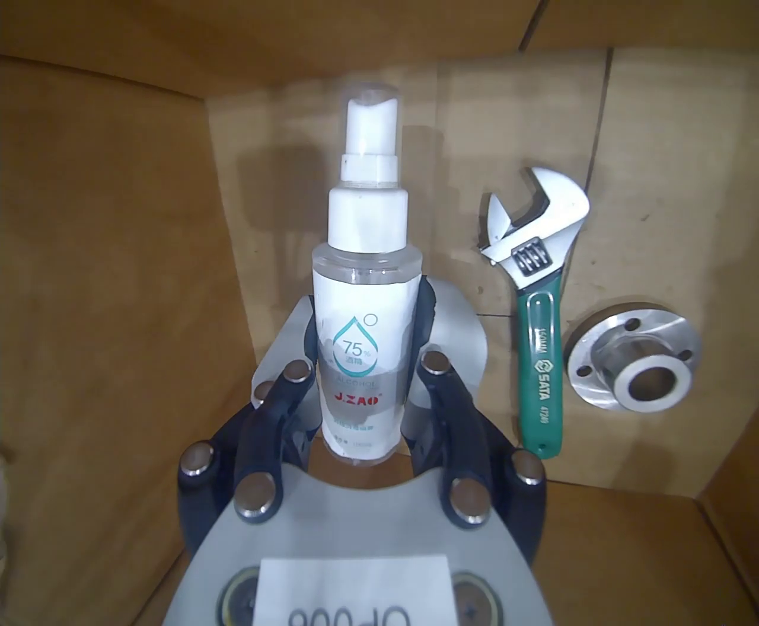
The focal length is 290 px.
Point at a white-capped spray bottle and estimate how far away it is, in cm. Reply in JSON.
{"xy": [364, 283], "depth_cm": 9.4}
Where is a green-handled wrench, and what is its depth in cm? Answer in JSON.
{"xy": [536, 332], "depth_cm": 12.9}
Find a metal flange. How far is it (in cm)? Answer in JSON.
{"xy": [634, 364], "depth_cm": 10.9}
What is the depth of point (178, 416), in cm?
14.1
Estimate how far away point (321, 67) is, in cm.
11.0
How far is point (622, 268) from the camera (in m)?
0.12
